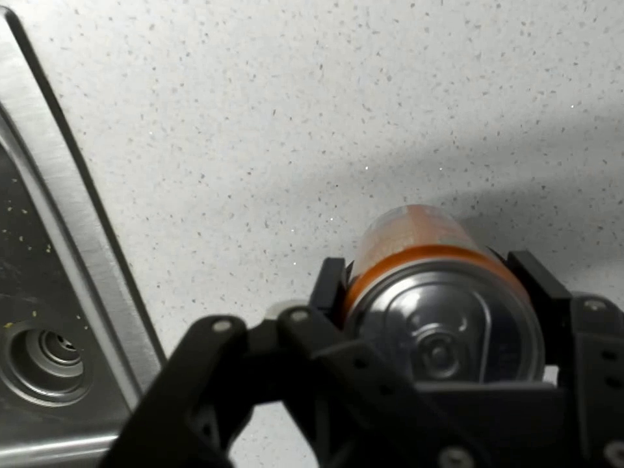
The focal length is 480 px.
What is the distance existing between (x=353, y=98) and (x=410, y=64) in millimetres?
38

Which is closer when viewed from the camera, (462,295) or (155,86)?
(462,295)

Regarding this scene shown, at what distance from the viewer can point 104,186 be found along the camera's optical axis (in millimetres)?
322

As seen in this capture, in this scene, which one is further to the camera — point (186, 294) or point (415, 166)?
point (186, 294)

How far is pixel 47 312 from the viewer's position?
1.195 feet

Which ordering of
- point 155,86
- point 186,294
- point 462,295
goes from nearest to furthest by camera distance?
point 462,295 → point 155,86 → point 186,294

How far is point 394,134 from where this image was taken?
290 millimetres

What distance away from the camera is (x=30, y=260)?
1.150 ft

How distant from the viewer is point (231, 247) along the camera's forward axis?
33.0 centimetres

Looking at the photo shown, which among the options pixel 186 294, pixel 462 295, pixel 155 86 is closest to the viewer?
pixel 462 295

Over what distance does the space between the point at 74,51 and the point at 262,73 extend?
113mm

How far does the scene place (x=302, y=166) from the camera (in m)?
0.303

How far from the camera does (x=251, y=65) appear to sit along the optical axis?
0.933 feet

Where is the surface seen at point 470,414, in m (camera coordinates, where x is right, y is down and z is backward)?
(0.030, 0.034, -0.089)

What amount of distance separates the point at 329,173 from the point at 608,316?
8.11 inches

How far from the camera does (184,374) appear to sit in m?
0.101

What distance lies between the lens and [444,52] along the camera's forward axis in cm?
27.0

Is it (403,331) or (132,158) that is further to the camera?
(132,158)

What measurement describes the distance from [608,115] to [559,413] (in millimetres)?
249

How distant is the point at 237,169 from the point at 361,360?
23.0 cm

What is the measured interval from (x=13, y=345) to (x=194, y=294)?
155 mm

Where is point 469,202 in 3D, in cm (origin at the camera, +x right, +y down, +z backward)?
(10.1, -2.0, -30.1)

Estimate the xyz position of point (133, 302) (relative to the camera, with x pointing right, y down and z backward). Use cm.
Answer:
(-12.7, 4.9, -34.9)
